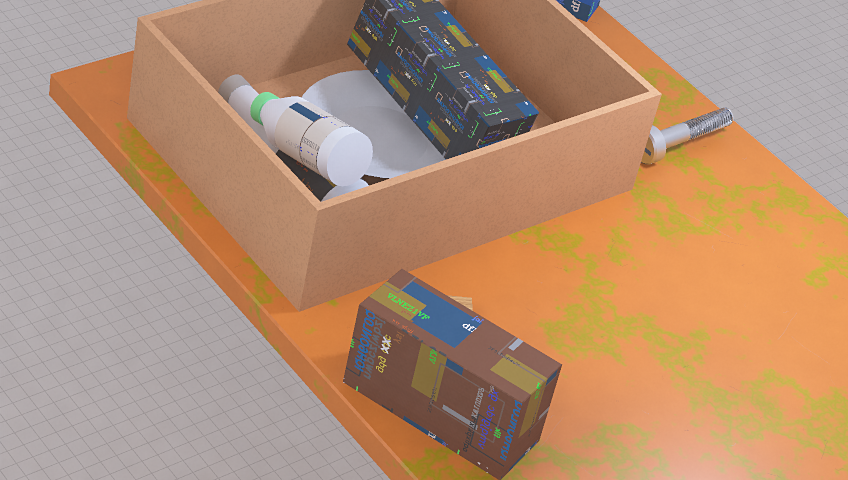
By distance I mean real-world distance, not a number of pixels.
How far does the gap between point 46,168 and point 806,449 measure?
1.601 meters

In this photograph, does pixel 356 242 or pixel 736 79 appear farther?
pixel 736 79

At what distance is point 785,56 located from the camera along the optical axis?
148.66 inches

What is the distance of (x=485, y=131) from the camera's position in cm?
204.6

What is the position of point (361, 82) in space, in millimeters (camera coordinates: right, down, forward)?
(-62, -157, 2180)

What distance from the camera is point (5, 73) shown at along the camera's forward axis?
3.368m

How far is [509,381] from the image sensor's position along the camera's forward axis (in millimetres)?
1784

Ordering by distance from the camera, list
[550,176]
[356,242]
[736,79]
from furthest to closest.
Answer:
1. [736,79]
2. [550,176]
3. [356,242]

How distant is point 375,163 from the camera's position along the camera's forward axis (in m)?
2.106

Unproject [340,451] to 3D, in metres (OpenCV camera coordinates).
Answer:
(-0.111, 0.280, 2.892)

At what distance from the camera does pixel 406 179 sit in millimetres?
1916

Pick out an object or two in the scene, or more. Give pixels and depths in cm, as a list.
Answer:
- bolt [684, 133]: 219.9 cm
- bottle [314, 137]: 194.2 cm

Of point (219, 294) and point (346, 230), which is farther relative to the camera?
point (219, 294)

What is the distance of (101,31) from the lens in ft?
11.452

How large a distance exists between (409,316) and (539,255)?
0.881 ft

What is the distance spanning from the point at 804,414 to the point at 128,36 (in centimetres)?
180.6

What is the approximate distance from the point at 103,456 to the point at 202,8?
92.7 centimetres

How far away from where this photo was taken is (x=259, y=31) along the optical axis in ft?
6.981
